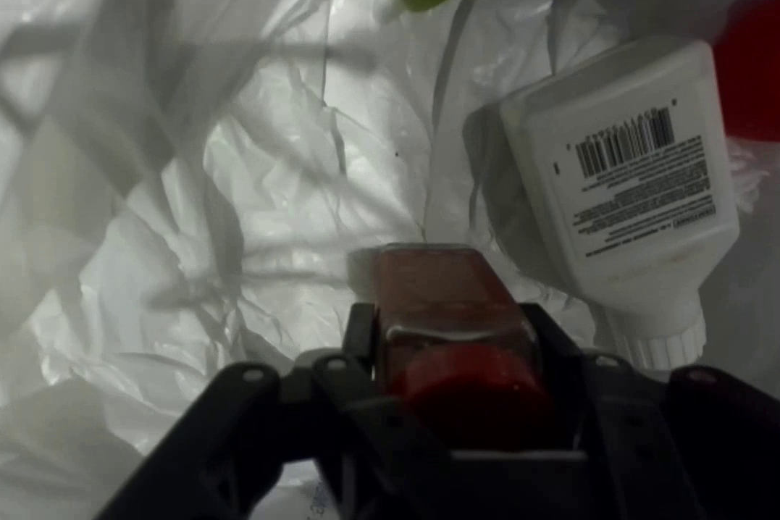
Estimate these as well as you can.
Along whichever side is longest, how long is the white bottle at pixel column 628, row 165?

9.0cm

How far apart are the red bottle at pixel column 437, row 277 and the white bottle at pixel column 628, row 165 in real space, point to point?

6.8cm

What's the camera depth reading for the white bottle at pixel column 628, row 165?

16.3cm

